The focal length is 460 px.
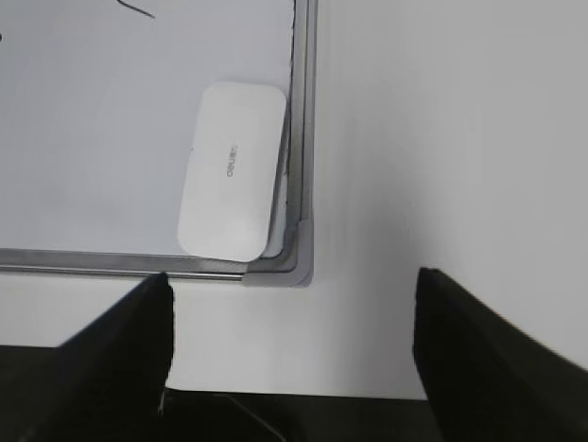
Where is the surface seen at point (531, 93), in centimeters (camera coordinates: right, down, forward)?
(18.7, -10.1, 36.5)

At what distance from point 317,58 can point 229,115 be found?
0.342 ft

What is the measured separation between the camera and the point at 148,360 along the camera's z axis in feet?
0.341

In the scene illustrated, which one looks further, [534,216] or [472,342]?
[534,216]

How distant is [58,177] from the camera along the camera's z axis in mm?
355

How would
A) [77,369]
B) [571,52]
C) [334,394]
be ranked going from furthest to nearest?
1. [571,52]
2. [334,394]
3. [77,369]

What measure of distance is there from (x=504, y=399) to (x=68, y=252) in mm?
328

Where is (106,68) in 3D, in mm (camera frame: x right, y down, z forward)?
(-153, -124, 379)

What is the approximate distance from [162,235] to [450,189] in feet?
0.709

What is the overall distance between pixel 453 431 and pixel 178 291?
26.5cm

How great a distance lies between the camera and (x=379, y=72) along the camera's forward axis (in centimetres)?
37.5

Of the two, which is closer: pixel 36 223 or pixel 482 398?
pixel 482 398

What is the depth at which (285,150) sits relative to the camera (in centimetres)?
34.0

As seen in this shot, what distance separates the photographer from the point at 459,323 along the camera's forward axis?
0.300 ft

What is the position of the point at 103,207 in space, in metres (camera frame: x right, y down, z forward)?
(-0.142, -0.010, 0.347)

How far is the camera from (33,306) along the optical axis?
0.338m

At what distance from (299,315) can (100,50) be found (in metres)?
0.270

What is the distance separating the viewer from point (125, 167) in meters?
0.354

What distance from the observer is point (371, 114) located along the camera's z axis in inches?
14.41

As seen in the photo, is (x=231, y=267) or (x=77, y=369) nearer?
(x=77, y=369)

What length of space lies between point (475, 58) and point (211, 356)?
30.9cm

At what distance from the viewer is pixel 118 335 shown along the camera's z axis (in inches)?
3.49

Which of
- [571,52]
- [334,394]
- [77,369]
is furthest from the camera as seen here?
[571,52]
